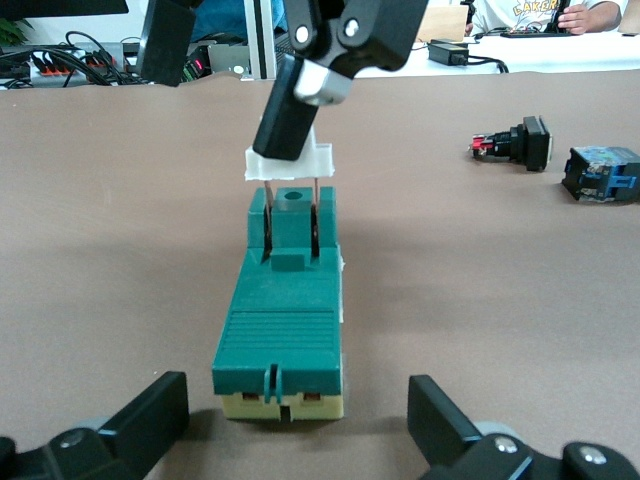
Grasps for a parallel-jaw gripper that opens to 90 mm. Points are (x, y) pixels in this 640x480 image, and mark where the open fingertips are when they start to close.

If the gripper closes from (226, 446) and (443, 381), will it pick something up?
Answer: No

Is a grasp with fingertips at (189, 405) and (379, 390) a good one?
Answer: No

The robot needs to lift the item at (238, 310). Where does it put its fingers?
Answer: [[219, 300], [365, 299]]

